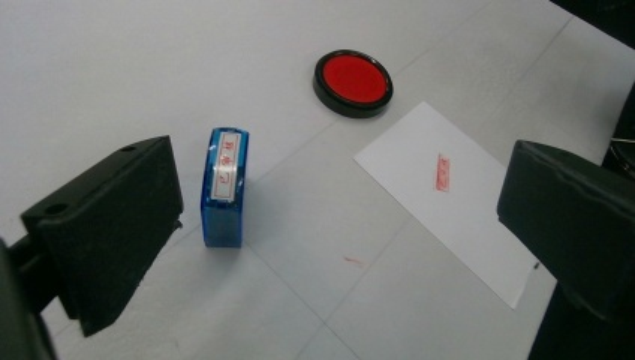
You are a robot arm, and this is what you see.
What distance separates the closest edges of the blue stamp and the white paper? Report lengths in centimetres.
10

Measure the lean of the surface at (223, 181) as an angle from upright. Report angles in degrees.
79

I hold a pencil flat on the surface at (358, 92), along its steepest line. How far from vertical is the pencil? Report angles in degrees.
89

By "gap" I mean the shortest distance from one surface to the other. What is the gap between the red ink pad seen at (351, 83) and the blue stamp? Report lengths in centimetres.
10

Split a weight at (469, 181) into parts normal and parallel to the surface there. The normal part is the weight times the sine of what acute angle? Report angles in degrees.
90

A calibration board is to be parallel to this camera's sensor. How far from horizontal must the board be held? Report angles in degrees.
33

